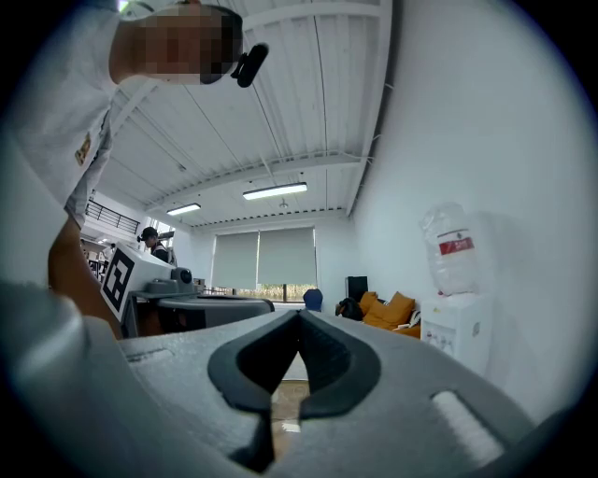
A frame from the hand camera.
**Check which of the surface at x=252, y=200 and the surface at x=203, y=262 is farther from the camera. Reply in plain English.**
I'd go with the surface at x=203, y=262.

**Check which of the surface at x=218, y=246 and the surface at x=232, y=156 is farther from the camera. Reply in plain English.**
I'd go with the surface at x=218, y=246.

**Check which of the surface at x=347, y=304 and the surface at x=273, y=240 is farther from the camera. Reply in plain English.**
I'd go with the surface at x=273, y=240.

